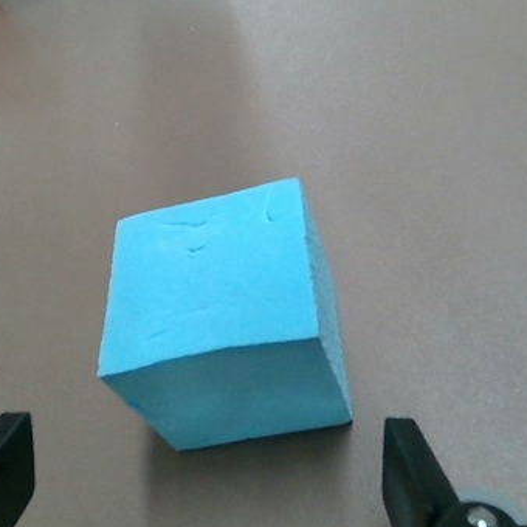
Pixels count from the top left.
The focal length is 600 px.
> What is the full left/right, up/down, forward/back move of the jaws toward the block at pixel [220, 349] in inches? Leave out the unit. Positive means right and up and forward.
[0.1, 1.0, -0.1]
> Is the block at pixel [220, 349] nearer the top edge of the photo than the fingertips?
yes
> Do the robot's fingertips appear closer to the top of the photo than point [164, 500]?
yes
